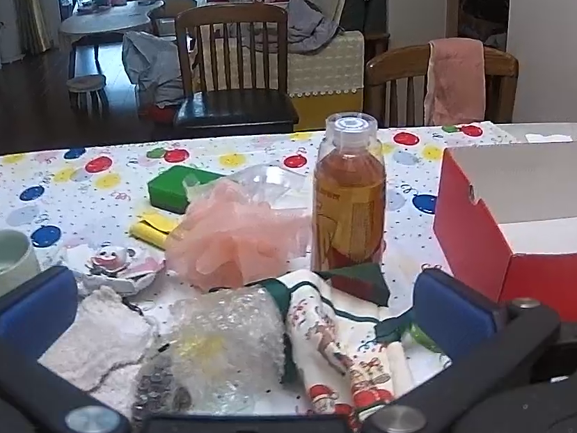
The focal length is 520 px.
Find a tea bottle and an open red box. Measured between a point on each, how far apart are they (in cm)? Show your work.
Tea bottle: at (351, 197), depth ~ 42.6 cm
Open red box: at (571, 233), depth ~ 54.2 cm
Gap across the image ~ 31.3 cm
Depth gap = 54.2 - 42.6 = 11.6 cm
Straight-line distance = sqrt(gap across the image**2 + depth gap**2) = sqrt(31.3**2 + 11.6**2) = 33.4 cm
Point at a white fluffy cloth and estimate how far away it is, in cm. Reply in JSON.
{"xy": [101, 342], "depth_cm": 42.1}
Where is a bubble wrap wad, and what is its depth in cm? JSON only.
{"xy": [219, 342], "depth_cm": 37.1}
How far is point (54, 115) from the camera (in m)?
3.223
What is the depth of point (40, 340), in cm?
10.7
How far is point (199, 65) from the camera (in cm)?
208.7
